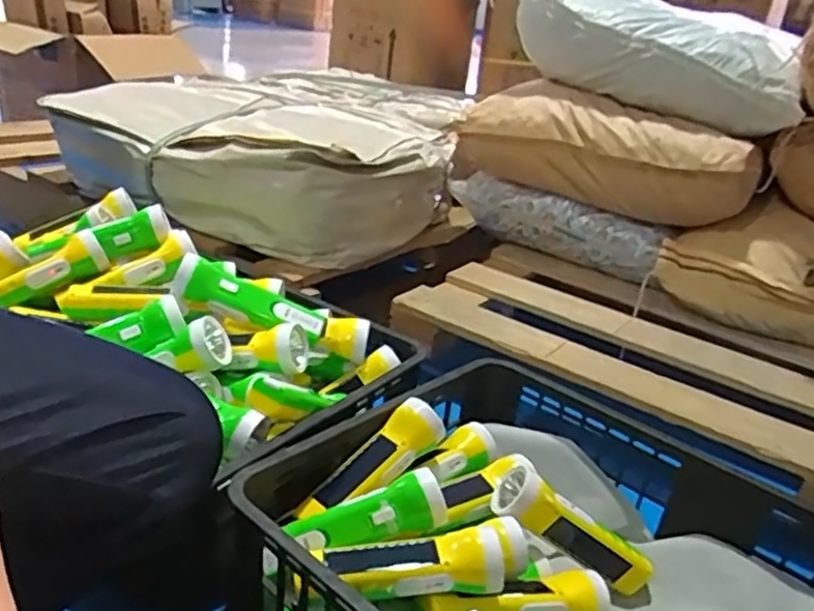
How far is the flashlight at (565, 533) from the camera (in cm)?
65.6
